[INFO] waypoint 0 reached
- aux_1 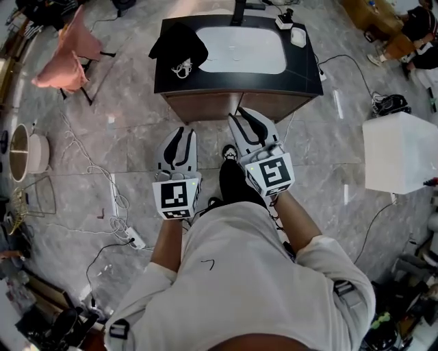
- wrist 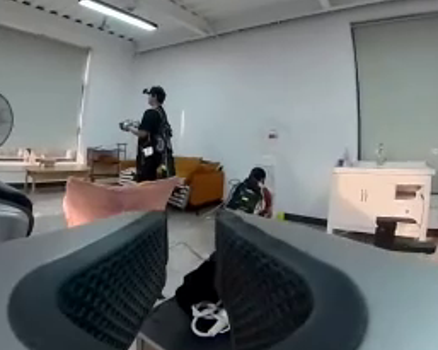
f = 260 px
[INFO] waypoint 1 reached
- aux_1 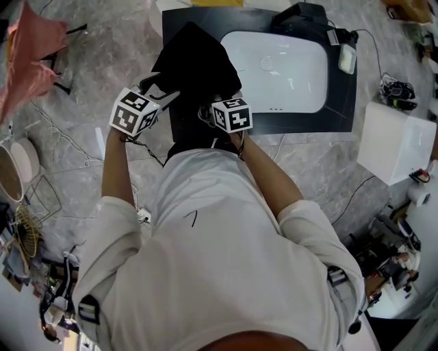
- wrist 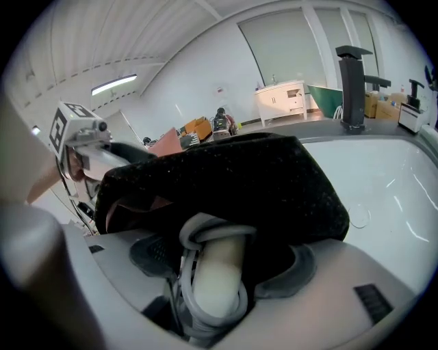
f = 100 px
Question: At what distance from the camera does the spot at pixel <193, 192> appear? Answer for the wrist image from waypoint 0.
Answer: 3.53 m or so.

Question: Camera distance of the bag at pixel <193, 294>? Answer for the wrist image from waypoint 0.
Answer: Somewhere near 0.56 m.

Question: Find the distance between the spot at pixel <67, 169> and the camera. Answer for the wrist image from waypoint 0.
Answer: Close to 3.98 m.

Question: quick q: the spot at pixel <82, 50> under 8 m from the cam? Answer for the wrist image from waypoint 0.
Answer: Yep.

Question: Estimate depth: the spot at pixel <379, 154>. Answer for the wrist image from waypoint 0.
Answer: The spot at pixel <379, 154> sits about 2.74 m away.

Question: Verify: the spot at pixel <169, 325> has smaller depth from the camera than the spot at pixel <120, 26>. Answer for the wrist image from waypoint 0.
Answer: Yep.

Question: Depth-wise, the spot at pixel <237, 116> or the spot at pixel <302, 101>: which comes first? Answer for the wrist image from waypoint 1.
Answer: It looks like the spot at pixel <302, 101> is nearer.

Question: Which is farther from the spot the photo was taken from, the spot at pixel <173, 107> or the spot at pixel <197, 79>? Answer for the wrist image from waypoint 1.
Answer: The spot at pixel <173, 107> is more distant.

